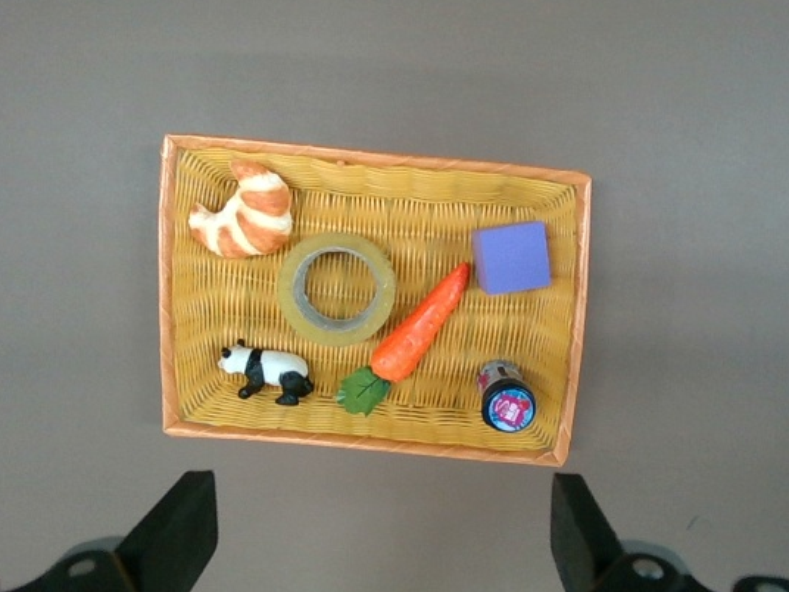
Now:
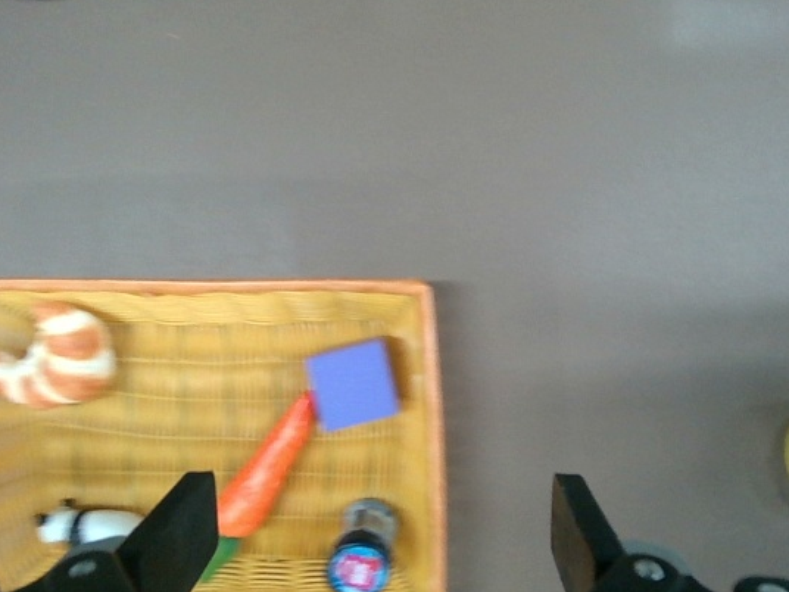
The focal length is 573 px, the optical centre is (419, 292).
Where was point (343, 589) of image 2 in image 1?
[497, 423]
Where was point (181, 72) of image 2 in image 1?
out of view
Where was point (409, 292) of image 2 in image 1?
[572, 182]
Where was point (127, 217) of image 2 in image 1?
[307, 93]
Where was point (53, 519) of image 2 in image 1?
[234, 353]
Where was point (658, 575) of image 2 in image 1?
on the gripper
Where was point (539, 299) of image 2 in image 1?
[664, 204]
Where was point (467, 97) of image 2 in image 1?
[625, 14]
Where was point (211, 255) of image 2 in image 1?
[381, 136]
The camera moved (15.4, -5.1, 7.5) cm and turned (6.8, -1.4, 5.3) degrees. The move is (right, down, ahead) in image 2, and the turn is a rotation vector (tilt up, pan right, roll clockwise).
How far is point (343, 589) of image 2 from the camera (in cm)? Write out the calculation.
Same point in image 1: (497, 423)
Lens distortion: small
With the camera's turn undone = (497, 423) rotated by (-6.8, 1.4, -5.3) degrees = (530, 489)
Parallax in x = 530 - 343 = 187 px
Pixels from centre = 530 - 419 = 111 px
Depth = (focal length × move right - pixels from centre × move ahead) / parallax = (573 × 15.4 - 111 × 7.5) / 187 = (8824.2 - 832.5) / 187 = 7991.7 / 187 = 42.7 cm
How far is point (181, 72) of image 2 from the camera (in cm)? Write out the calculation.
Same point in image 1: out of view, so can't triangulate
Depth ≈ 51.8 cm
